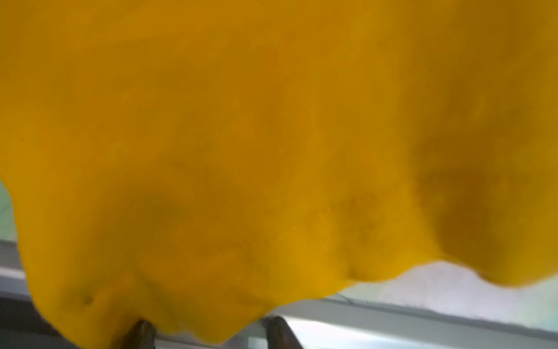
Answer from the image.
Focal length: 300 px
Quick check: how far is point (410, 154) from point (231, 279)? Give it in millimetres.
50
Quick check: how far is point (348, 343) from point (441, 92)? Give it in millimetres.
75
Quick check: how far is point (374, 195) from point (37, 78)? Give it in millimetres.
78
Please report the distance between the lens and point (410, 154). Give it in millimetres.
75
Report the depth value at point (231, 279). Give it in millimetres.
75
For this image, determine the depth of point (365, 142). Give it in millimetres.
72
